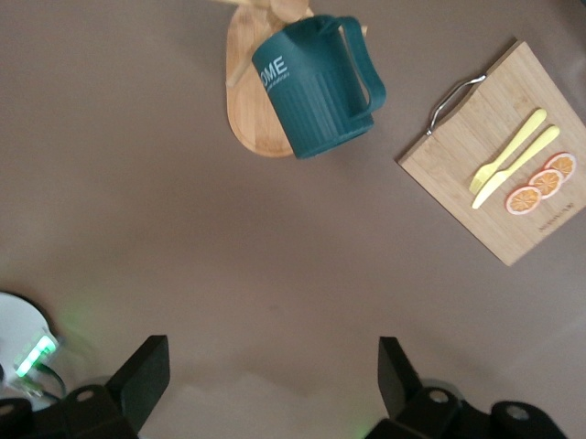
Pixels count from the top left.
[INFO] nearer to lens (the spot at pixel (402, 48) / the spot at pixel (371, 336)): the spot at pixel (402, 48)
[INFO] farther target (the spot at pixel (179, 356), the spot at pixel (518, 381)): the spot at pixel (518, 381)
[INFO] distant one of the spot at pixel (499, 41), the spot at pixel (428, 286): the spot at pixel (428, 286)
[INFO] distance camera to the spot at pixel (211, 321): 28 inches
